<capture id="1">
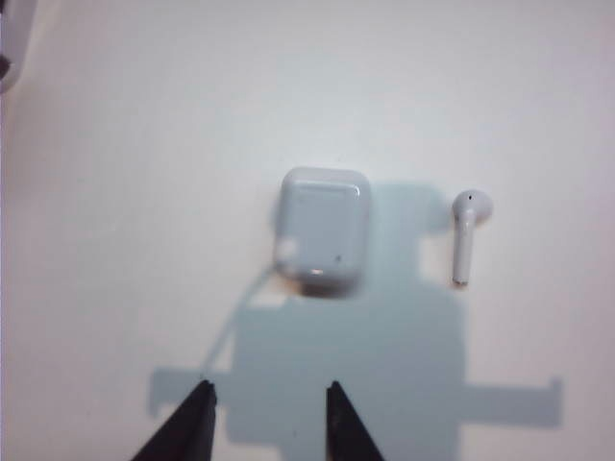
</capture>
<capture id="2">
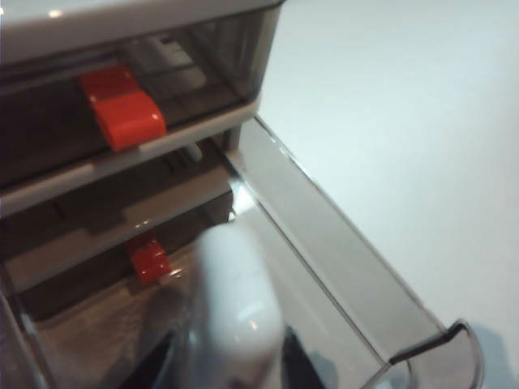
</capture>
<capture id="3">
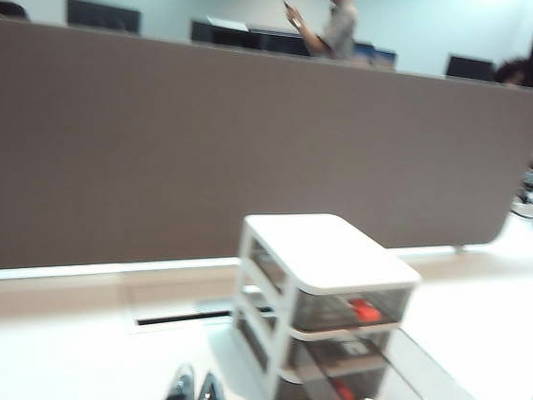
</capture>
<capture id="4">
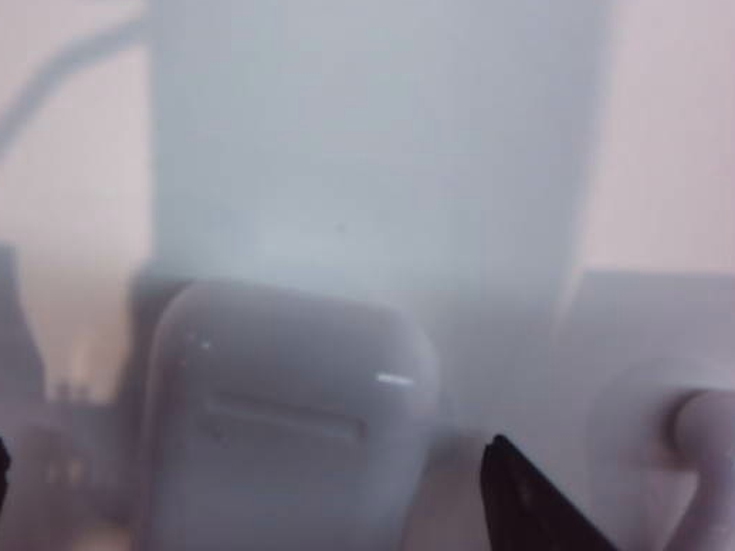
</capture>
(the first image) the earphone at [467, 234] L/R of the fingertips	Right.
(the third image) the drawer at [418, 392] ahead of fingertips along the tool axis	22 cm.
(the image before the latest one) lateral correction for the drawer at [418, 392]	Right.
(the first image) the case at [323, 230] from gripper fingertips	11 cm.
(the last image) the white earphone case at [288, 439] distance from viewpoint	9 cm.
